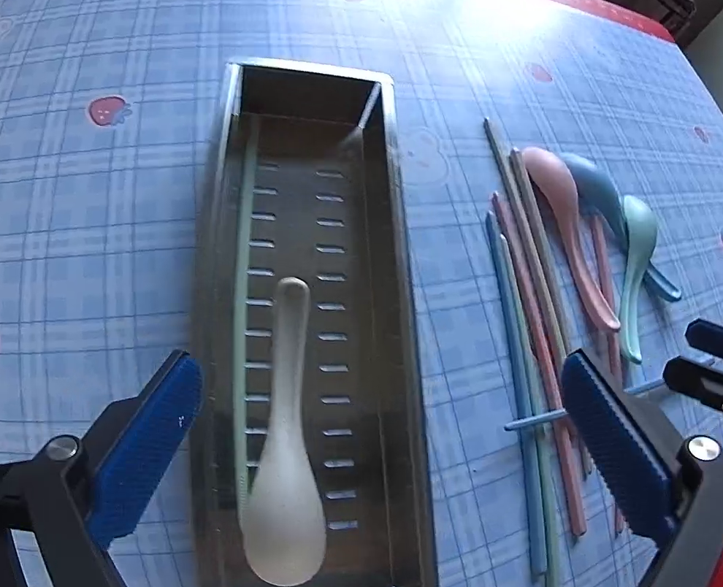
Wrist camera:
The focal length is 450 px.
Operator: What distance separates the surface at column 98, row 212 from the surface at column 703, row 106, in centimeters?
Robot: 69.1 cm or so.
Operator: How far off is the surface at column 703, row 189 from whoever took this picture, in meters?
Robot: 0.374 m from the camera.
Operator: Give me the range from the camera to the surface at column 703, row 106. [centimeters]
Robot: It's roughly 44.9 cm from the lens.
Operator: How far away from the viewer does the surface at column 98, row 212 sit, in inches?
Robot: I'd estimate 8.4 in.
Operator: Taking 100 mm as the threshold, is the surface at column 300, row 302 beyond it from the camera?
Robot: yes
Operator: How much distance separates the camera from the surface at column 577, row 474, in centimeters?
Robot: Somewhere near 23.6 cm.
